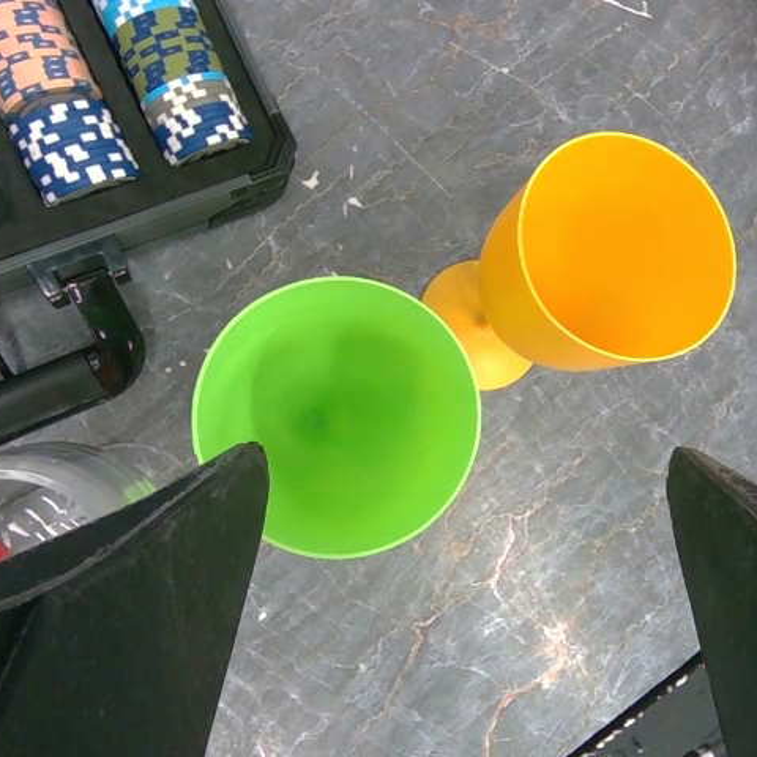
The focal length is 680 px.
finger-to-black case near (24,243) gap = 235 mm
gripper proximity winner the orange cup near (595,290) vs the green cup near (336,377) = the green cup
